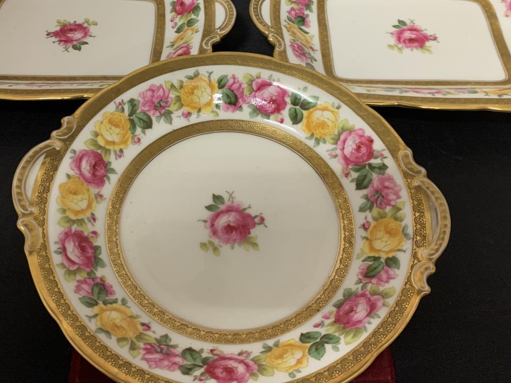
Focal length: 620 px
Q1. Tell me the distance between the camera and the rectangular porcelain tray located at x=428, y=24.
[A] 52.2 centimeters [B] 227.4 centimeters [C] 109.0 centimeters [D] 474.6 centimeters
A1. [A] 52.2 centimeters

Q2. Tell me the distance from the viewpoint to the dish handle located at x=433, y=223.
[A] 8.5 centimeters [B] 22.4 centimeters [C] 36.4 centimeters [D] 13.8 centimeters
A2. [C] 36.4 centimeters

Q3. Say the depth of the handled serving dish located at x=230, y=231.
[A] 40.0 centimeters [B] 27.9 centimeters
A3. [A] 40.0 centimeters

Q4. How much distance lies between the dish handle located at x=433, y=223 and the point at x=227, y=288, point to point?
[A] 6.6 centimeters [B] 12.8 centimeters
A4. [B] 12.8 centimeters

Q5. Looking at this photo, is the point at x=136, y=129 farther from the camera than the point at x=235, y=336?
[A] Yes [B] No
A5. [A] Yes

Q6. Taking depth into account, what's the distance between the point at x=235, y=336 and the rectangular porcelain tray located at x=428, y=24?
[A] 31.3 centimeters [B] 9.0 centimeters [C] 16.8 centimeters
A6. [A] 31.3 centimeters

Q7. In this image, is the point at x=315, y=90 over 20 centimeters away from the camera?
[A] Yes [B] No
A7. [A] Yes

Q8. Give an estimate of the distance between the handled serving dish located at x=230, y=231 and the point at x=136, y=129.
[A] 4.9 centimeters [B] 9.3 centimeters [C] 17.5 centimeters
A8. [B] 9.3 centimeters

